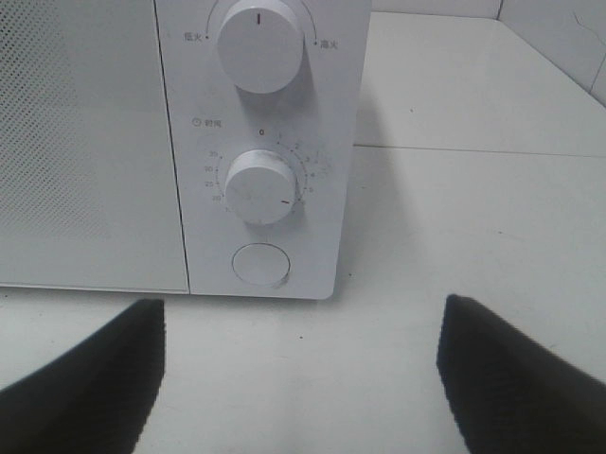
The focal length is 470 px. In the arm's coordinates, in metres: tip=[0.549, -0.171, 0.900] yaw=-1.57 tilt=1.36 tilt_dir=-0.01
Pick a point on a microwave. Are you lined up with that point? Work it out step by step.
Microwave: pixel (177, 131)
Spot straight below the gripper: below the picture
Offset right in the picture ≈ -0.061 m
Offset up in the picture ≈ 0.139 m
Picture right, in the arm's axes = (cos(yaw), sin(yaw)) = (cos(-1.57), sin(-1.57)) = (0.001, -1.000)
Picture up, in the arm's axes = (-sin(yaw), cos(yaw)) = (1.000, 0.001)
Move = offset right · picture right + offset up · picture up = -0.061 · (0.001, -1.000) + 0.139 · (1.000, 0.001) = (0.139, 0.061) m
New position = tip + move = (0.549, -0.171) + (0.139, 0.061) = (0.688, -0.110) m
Length of the move = √(0.139² + 0.061²) = 0.152 m
Lined up (within 0.02 m)? 0.152 ≥ 0.02, so no
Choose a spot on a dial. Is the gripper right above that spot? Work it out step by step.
Dial: pixel (259, 44)
Spot straight below the gripper: below the picture
Offset right in the picture ≈ -0.021 m
Offset up in the picture ≈ 0.120 m
Picture right, in the arm's axes = (cos(yaw), sin(yaw)) = (cos(-1.57), sin(-1.57)) = (0.001, -1.000)
Picture up, in the arm's axes = (-sin(yaw), cos(yaw)) = (1.000, 0.001)
Move = offset right · picture right + offset up · picture up = -0.021 · (0.001, -1.000) + 0.120 · (1.000, 0.001) = (0.120, 0.021) m
New position = tip + move = (0.549, -0.171) + (0.120, 0.021) = (0.669, -0.150) m
Length of the move = √(0.120² + 0.021²) = 0.122 m
Lined up (within 0.02 m)? 0.122 ≥ 0.02, so no
